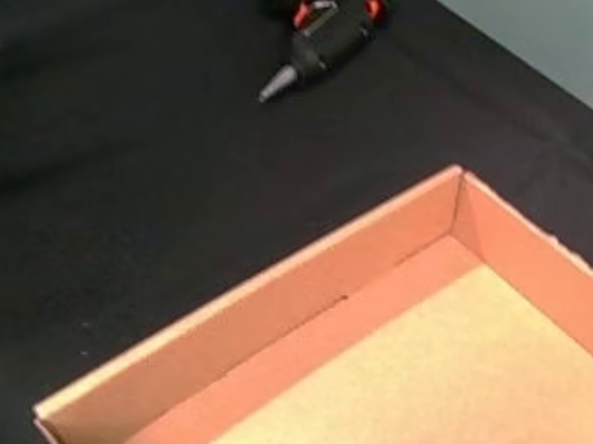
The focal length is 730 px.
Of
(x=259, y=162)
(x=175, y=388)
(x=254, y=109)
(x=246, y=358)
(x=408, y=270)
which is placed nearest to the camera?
(x=175, y=388)

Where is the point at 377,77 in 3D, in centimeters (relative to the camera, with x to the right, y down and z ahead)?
(4.9, -8.4, 43.8)

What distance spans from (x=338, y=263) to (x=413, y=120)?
13.8 cm

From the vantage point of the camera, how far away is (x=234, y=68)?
1.453 ft

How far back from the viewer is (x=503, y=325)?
1.025 ft

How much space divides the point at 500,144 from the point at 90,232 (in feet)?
0.714

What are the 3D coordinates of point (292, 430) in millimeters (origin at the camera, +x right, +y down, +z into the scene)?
(-2, 82, 280)

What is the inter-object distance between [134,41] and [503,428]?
0.317 metres

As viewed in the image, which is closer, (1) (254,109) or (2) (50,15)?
(1) (254,109)

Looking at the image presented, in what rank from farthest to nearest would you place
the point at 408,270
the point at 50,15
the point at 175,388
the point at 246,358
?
the point at 50,15 > the point at 408,270 > the point at 246,358 > the point at 175,388

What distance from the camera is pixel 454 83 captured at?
43.4 centimetres

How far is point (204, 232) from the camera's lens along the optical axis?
35.5 centimetres

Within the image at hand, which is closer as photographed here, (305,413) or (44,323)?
(305,413)

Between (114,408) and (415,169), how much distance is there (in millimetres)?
200

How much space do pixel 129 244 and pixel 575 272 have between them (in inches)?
7.94

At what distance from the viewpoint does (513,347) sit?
0.305 metres

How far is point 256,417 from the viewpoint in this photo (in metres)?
0.284

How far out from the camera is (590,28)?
2.389 ft

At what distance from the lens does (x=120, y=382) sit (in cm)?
25.9

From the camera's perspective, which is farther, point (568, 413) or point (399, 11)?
point (399, 11)

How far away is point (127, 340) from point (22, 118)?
0.160m

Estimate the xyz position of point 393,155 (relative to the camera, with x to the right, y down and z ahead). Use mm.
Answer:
(53, -36, 392)

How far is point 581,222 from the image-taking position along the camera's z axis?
35.7 centimetres
